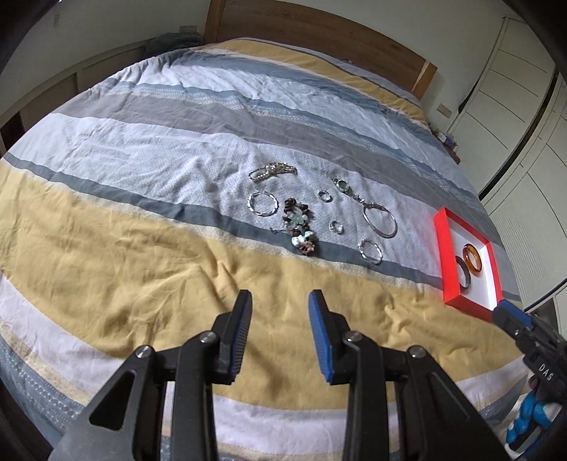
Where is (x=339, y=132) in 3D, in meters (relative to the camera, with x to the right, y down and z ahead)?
(0.149, -0.270, 0.492)

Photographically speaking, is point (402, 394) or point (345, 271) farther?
point (345, 271)

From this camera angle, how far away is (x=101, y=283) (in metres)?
0.166

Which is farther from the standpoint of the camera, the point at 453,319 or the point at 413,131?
the point at 413,131

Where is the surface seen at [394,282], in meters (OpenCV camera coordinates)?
(0.155, 0.060, 0.263)

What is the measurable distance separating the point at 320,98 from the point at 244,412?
2.759 ft

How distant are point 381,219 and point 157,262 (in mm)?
329

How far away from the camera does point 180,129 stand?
0.338 meters

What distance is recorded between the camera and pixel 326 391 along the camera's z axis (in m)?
0.165

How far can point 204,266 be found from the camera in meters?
0.213

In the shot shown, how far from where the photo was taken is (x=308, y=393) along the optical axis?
0.528 ft

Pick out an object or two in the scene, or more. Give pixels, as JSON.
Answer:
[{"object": "chain", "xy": [273, 170]}, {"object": "beaded bracelet", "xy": [300, 231]}, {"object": "large silver hoop", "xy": [380, 223]}]

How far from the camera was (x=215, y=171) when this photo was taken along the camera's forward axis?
0.289m

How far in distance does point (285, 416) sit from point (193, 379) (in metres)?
0.148

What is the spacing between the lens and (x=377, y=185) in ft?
1.258

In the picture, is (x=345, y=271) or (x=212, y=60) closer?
(x=345, y=271)

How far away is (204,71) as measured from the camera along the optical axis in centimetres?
60.8

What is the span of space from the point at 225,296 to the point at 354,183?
0.292 m
